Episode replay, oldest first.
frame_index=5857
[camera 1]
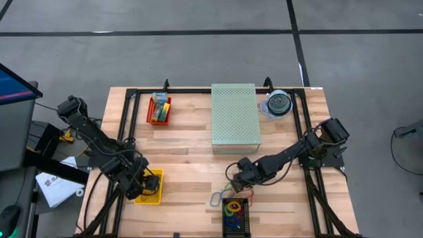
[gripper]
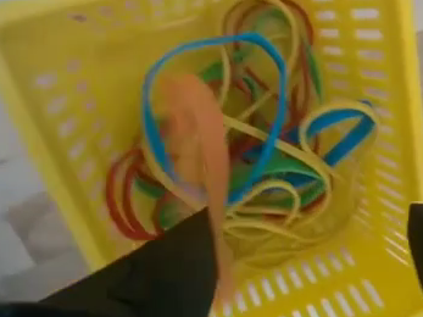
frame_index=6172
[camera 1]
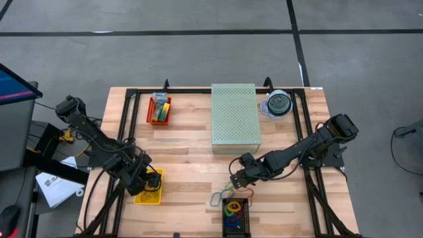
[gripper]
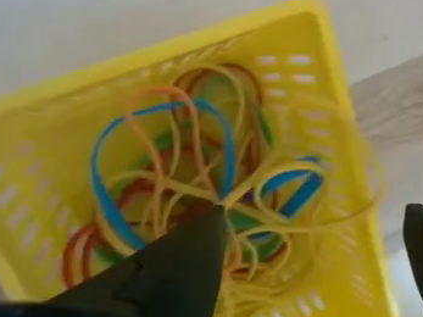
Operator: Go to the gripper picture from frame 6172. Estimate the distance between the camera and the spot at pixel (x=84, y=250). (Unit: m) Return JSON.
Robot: {"estimate_m": 0.154}
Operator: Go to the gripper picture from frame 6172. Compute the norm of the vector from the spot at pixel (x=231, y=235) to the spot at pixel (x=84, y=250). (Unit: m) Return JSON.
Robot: {"estimate_m": 0.054}
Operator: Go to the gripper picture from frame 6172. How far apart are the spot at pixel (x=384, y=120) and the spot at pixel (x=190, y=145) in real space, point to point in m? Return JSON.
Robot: {"estimate_m": 0.104}
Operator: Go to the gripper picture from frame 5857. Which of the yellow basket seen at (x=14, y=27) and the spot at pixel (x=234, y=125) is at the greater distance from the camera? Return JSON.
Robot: {"estimate": "spot at pixel (x=234, y=125)"}
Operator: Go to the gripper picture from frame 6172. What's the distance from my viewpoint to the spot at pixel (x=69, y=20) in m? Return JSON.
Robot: {"estimate_m": 0.155}
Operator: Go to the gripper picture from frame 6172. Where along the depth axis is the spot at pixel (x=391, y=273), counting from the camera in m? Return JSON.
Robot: {"estimate_m": 0.223}
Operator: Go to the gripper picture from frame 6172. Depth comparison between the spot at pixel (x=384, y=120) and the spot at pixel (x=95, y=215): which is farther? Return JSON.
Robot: {"estimate": "spot at pixel (x=384, y=120)"}
